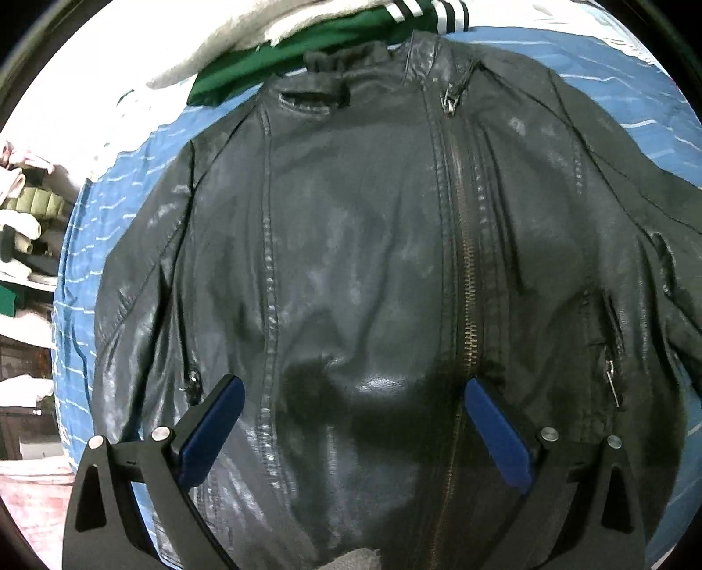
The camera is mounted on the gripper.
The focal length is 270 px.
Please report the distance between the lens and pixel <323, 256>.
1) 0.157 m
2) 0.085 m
1) 0.157 m
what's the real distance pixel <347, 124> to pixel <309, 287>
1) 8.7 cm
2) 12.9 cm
2) 12.9 cm
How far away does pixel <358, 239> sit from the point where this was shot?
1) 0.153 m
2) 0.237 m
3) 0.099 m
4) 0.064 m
1) 0.153 m
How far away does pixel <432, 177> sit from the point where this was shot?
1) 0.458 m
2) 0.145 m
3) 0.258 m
2) 0.145 m
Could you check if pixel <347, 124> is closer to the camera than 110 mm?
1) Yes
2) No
2) No
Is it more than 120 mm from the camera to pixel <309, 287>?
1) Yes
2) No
1) Yes
